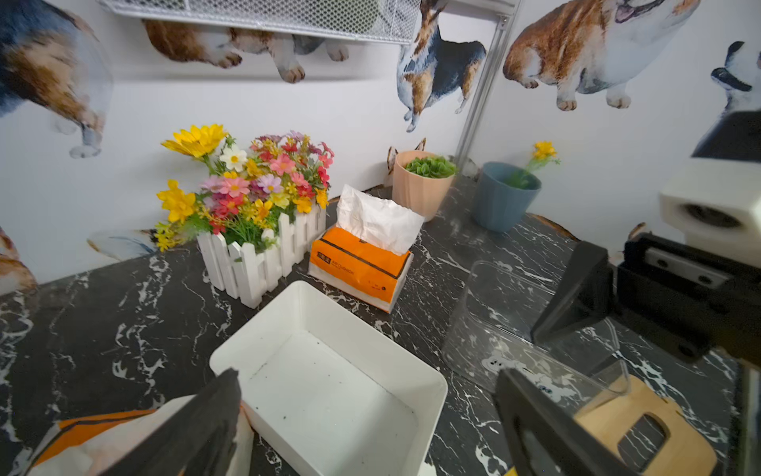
What's the grasp width for the tissue pack? Reply in plain English. -> That'd be about 8.7 cm.
How wide is the tissue sheet where the fingers would close on it? Reply in plain English. -> 7.5 cm, roughly.
The length of the tissue sheet is what? Reply in plain English. -> I'd say 13.7 cm.
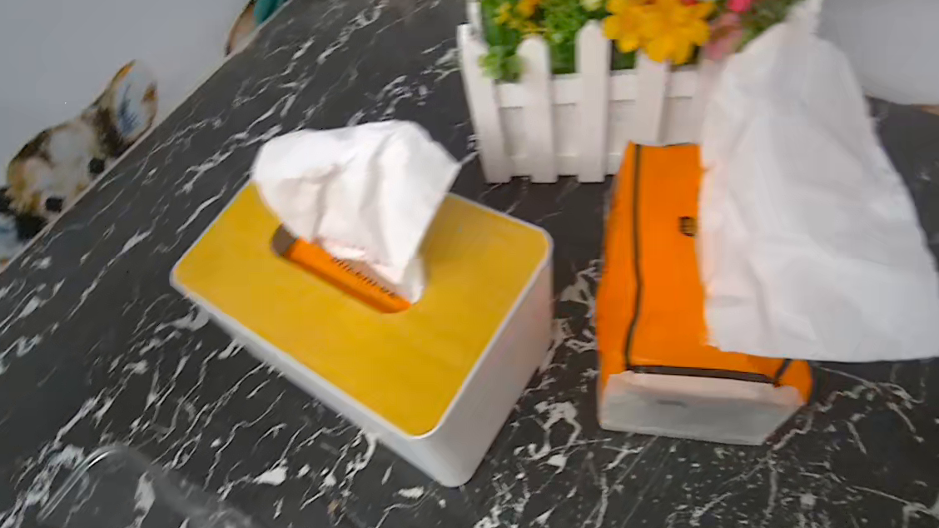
The length of the tissue paper near (820,275) is what? Reply in plain English. -> I'd say 14.6 cm.
